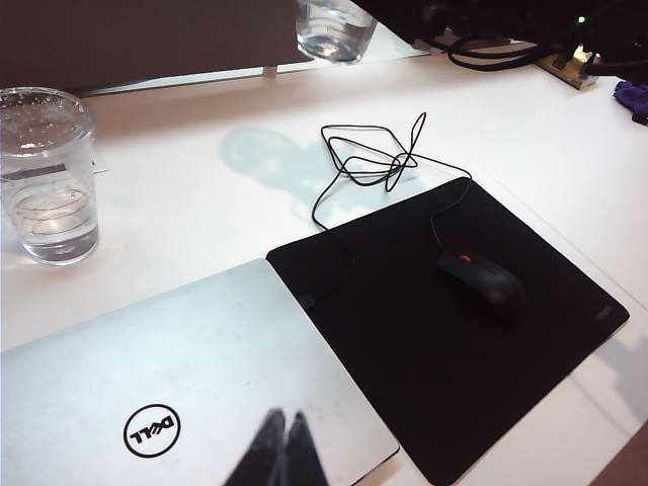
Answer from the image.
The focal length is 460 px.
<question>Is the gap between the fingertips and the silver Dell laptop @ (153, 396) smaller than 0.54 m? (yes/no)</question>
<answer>Yes.</answer>
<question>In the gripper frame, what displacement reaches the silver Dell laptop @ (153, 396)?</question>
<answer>Left: 0.135 m; down: 0.203 m; forward: 0.196 m.</answer>
